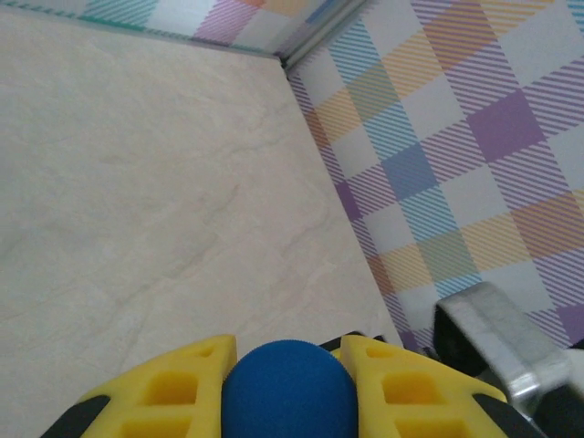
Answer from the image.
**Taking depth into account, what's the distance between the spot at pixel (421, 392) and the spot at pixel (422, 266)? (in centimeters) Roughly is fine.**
69 centimeters

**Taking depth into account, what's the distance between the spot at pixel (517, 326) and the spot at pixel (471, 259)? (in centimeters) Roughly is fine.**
58 centimeters

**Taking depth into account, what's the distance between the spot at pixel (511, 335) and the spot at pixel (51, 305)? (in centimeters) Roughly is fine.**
36 centimeters

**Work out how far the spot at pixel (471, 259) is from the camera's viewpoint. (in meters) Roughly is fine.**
0.65 meters

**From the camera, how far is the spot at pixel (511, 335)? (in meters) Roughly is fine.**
0.13 meters

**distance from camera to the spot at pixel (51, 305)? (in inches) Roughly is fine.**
13 inches

